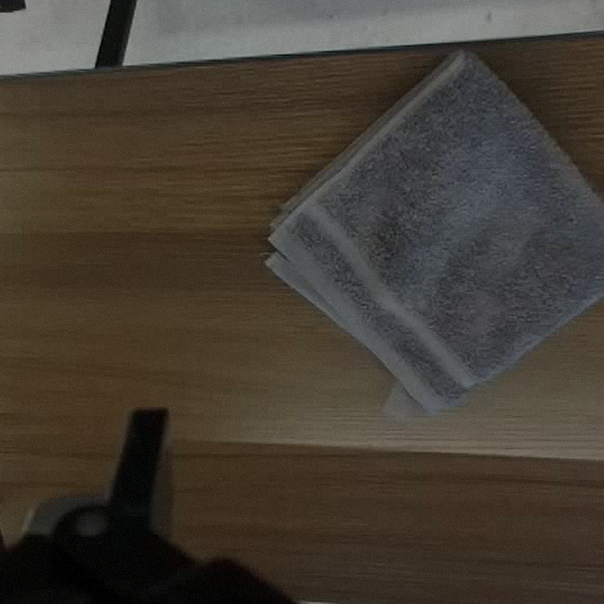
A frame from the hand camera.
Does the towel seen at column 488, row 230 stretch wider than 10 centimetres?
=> yep
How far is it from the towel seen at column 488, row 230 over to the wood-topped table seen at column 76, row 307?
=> The towel seen at column 488, row 230 and the wood-topped table seen at column 76, row 307 are 30.3 centimetres apart.
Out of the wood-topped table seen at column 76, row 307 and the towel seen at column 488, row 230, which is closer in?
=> In the depth comparison of the wood-topped table seen at column 76, row 307 and the towel seen at column 488, row 230, the closer one is the towel.
